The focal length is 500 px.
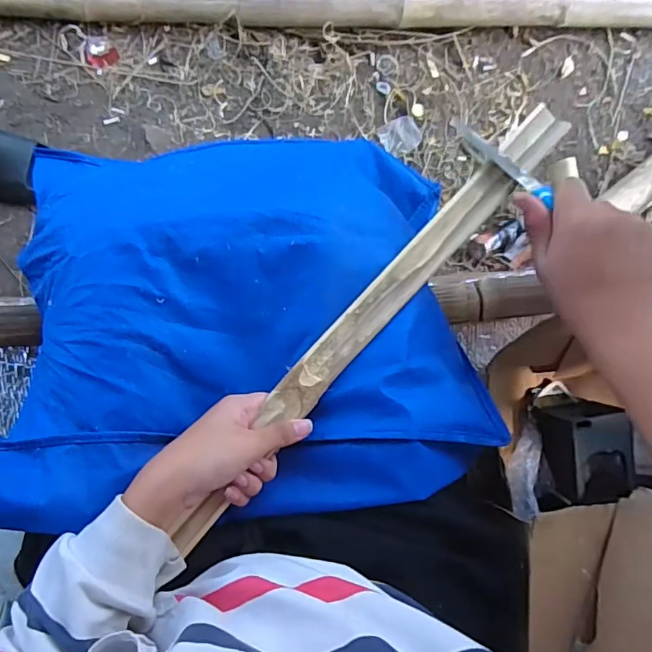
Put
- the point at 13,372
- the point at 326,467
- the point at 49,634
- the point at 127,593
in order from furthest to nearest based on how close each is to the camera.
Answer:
the point at 13,372 → the point at 326,467 → the point at 127,593 → the point at 49,634

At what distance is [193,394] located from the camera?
0.391m

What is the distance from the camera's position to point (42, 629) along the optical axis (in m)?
0.272

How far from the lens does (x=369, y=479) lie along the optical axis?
1.275 feet

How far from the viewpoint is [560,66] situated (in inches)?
51.43

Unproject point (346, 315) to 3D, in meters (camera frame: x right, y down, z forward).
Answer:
(0.011, -0.005, 0.415)

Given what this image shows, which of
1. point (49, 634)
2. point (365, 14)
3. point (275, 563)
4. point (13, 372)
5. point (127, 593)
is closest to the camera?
point (49, 634)

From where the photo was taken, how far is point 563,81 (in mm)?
1311

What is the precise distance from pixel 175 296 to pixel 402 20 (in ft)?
3.389

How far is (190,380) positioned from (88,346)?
0.277 ft

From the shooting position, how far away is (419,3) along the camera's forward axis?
3.893ft

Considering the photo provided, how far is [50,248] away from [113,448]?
0.594 feet

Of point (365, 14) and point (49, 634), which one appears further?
point (365, 14)

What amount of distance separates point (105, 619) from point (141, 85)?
107.2 centimetres

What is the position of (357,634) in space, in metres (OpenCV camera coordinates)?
(0.017, 0.185, 0.289)

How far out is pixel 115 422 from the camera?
36.3 centimetres

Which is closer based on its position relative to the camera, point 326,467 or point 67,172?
point 326,467

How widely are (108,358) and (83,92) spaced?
889 millimetres

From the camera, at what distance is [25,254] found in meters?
0.411

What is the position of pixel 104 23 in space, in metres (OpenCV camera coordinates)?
(-0.468, -0.618, 1.049)

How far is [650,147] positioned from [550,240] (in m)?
1.081

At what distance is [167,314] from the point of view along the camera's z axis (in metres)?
0.391

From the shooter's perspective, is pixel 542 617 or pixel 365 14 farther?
pixel 365 14
